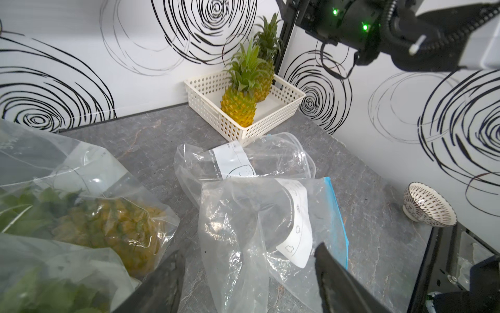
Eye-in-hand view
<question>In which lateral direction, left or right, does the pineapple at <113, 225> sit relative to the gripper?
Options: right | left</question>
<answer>left</answer>
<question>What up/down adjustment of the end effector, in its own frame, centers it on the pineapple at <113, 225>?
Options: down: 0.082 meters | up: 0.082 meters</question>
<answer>down: 0.082 meters</answer>
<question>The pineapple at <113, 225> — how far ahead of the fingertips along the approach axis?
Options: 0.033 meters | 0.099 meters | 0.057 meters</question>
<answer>0.099 meters</answer>
